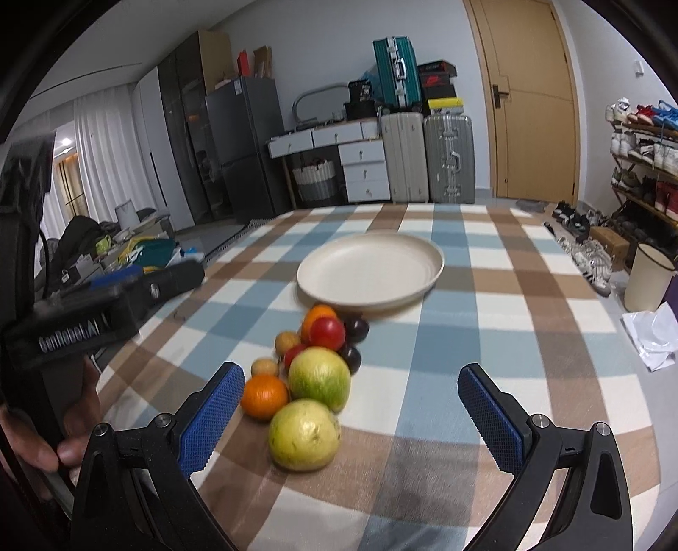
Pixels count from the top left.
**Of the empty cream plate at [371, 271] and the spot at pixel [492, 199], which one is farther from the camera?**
the spot at pixel [492, 199]

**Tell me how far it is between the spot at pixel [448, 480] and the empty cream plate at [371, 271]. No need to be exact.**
29cm

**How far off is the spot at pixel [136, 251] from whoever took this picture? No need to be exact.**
73cm

